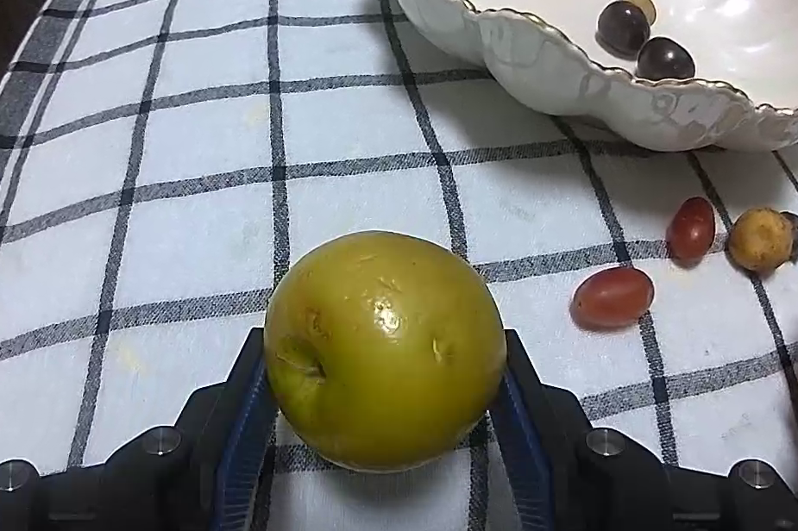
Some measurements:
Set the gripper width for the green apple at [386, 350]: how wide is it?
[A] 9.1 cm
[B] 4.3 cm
B
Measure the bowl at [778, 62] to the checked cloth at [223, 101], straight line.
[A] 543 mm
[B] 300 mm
B
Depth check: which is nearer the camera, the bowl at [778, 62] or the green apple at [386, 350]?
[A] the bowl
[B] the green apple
B
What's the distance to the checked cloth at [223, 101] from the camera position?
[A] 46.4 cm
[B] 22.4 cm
B
